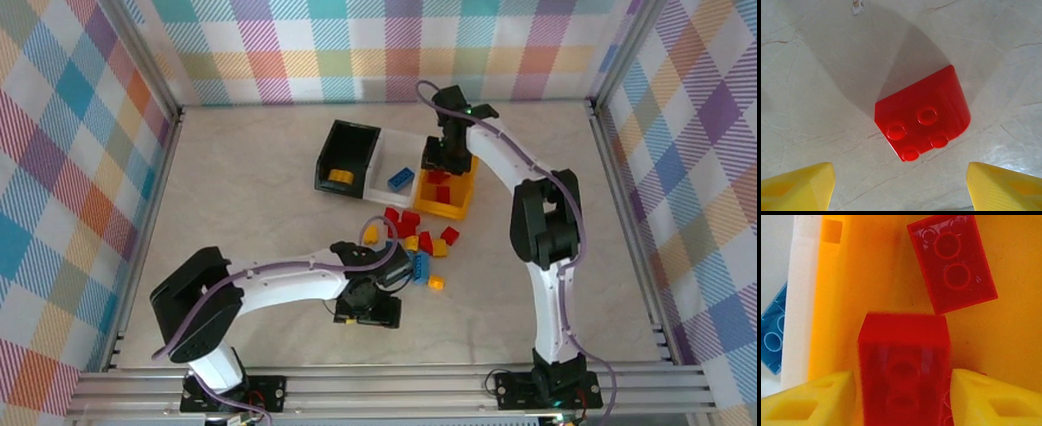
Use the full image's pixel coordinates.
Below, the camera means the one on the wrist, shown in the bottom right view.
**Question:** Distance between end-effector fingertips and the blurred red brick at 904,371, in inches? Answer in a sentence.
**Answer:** The blurred red brick at 904,371 lies roughly 0.4 in from the fingertips.

